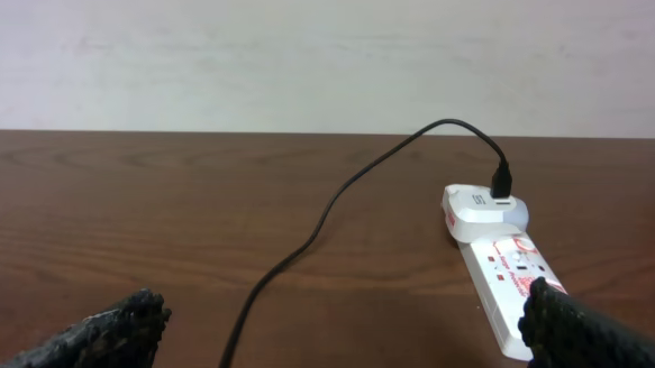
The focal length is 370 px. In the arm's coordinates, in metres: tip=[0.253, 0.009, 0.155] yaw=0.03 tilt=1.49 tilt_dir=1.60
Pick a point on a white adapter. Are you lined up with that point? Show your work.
White adapter: pixel (488, 221)
Spot straight below the gripper: below the picture
Offset right in the picture ≈ 0.136 m
Offset up in the picture ≈ 0.206 m
Picture right, in the arm's axes = (cos(yaw), sin(yaw)) = (cos(0.03), sin(0.03)) = (1.000, 0.030)
Picture up, in the arm's axes = (-sin(yaw), cos(yaw)) = (-0.030, 1.000)
Move = offset right × picture right + offset up × picture up = 0.136 × (1.000, 0.030) + 0.206 × (-0.030, 1.000) = (0.130, 0.210) m
New position = tip + move = (0.253, 0.009) + (0.130, 0.210) = (0.383, 0.219) m
Distance to move = √(0.130² + 0.210²) = 0.247 m
Lined up (within 0.02 m)? 0.247 ≥ 0.02, so no
